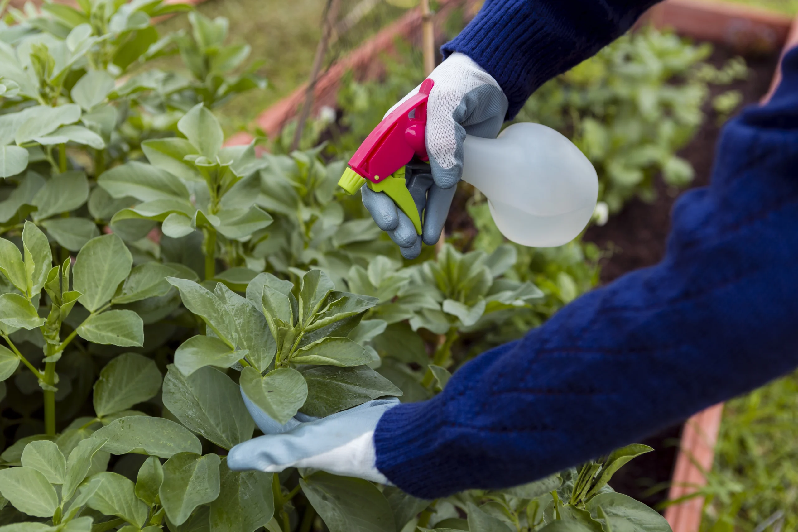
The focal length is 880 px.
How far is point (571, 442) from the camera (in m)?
0.522
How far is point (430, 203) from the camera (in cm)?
70.5
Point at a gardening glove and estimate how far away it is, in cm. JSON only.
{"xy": [444, 142], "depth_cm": 65.4}
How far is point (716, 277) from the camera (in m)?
0.494
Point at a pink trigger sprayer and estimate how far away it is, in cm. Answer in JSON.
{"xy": [494, 167], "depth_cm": 69.6}
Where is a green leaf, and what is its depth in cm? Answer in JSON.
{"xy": [147, 437], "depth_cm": 60.2}
